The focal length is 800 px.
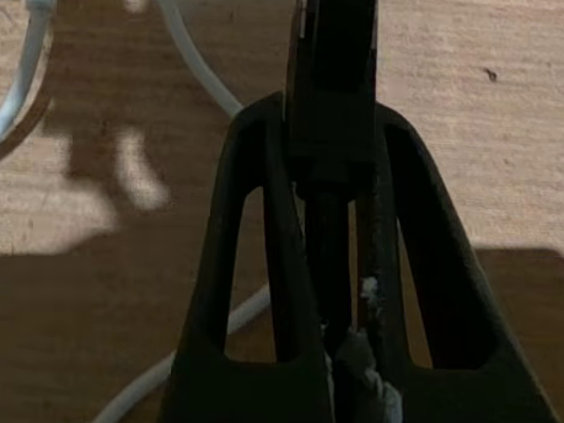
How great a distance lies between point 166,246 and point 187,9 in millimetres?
50

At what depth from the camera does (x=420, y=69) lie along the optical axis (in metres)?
0.164

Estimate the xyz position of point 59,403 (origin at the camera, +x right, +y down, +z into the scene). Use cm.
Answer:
(-4.0, 3.4, 14.2)

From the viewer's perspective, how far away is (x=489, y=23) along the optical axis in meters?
0.168

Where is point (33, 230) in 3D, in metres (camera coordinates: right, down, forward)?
(-0.047, 0.003, 0.149)

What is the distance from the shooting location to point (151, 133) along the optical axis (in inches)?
6.12

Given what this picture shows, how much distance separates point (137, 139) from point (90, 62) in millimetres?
19

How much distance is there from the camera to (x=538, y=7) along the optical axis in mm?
170

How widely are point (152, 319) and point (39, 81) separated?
5.2 cm

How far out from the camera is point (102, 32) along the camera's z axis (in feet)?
0.523

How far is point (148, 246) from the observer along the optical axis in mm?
150

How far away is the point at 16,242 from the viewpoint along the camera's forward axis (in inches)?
5.83

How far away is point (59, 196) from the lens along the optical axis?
0.151 m

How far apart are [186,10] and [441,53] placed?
2.12 inches

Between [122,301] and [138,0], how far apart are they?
0.062 m

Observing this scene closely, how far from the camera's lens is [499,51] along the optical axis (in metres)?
0.167

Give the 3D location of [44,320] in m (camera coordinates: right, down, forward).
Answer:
(-0.043, 0.020, 0.145)
